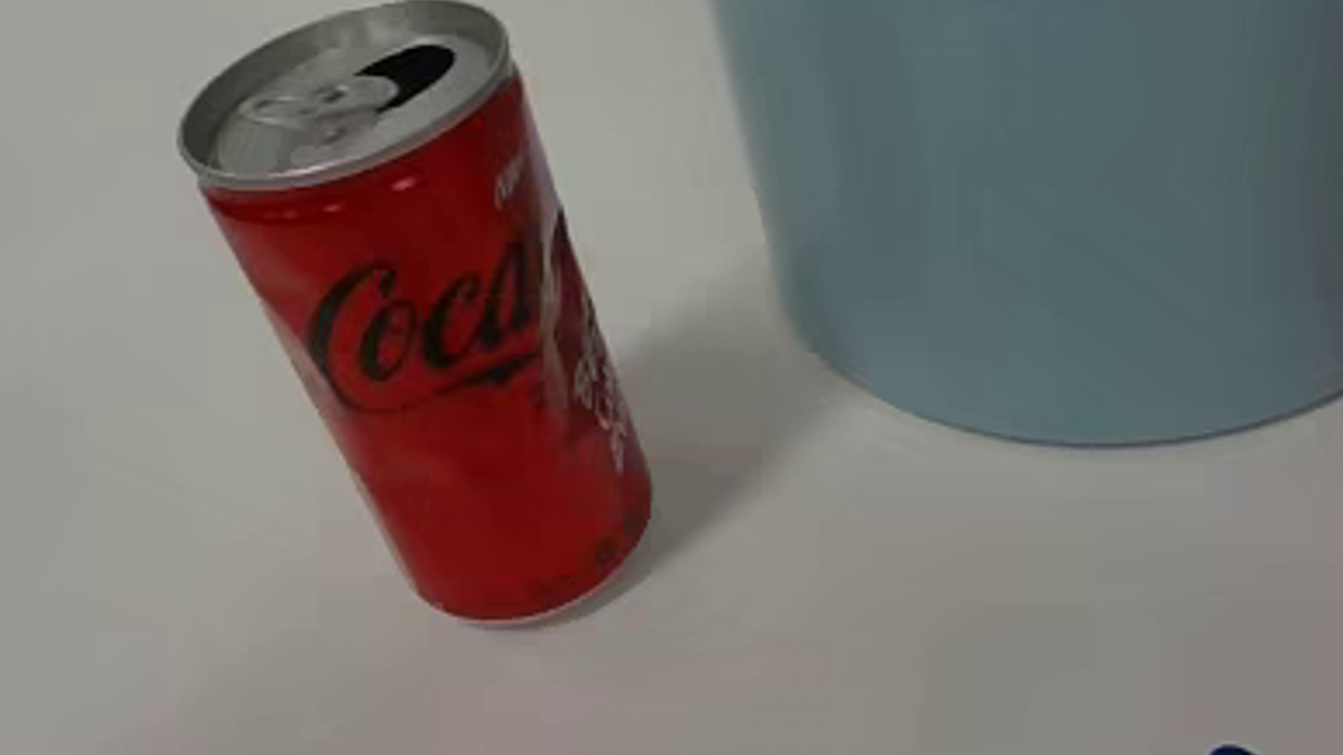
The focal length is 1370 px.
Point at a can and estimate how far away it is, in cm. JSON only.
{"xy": [403, 212], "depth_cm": 19.7}
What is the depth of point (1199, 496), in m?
0.24
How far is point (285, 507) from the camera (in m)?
0.30
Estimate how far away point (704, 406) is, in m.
0.29
